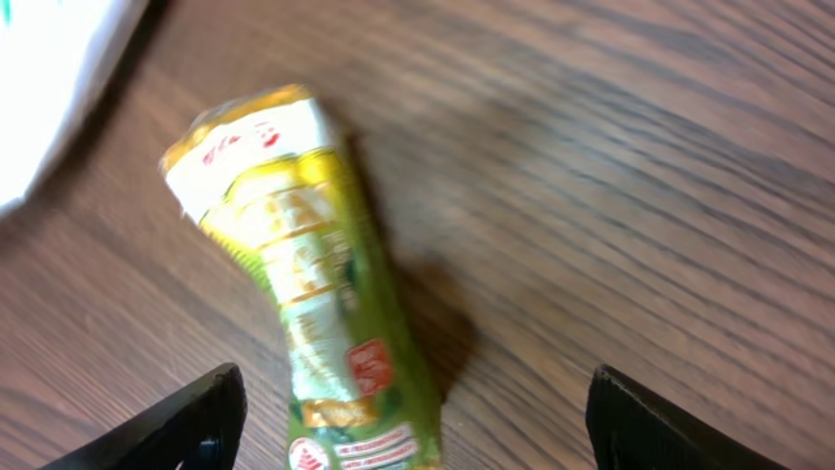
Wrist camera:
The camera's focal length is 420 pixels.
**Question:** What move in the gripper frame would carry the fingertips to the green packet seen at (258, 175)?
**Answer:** Left: 4.7 centimeters, up: 3.4 centimeters and forward: 5.2 centimeters.

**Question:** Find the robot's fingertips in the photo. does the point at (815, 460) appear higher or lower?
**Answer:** Lower.

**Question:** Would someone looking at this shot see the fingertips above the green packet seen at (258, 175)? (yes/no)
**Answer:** No.

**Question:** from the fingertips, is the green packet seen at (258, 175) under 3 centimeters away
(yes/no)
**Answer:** No.

